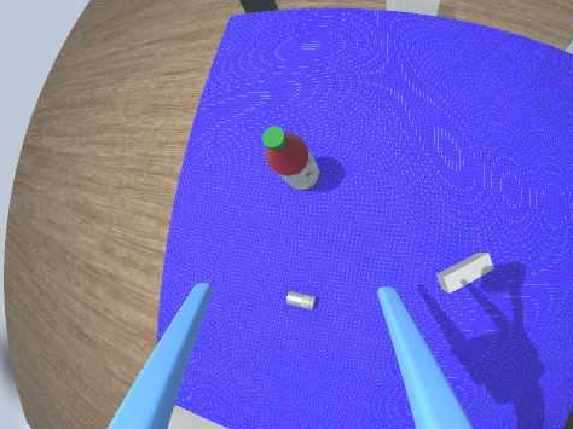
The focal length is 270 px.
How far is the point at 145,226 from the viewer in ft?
5.695

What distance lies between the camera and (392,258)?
482 mm

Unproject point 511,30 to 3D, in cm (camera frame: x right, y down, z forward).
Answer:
(168.0, -131.2, 118.7)

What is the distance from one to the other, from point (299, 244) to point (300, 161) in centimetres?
19.5

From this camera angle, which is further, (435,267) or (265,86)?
(265,86)

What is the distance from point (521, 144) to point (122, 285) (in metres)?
2.285

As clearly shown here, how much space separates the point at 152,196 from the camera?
174.5 centimetres

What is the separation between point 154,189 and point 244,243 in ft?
4.826

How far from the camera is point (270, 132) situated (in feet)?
1.131

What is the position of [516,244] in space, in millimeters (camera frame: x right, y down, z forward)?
(462, 76, 413)

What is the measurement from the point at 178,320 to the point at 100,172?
2.436m

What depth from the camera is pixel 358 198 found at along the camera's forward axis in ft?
1.673

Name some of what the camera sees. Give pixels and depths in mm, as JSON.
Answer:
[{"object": "bottle", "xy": [290, 158], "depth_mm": 378}, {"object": "battery", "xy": [301, 300], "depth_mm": 492}, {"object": "block", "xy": [464, 272], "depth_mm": 401}]

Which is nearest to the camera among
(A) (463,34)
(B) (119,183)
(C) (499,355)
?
(C) (499,355)

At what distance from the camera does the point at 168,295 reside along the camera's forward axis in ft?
1.955

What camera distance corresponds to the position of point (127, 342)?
1.700 m

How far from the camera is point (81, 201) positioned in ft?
6.496

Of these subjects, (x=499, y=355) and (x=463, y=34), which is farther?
(x=463, y=34)
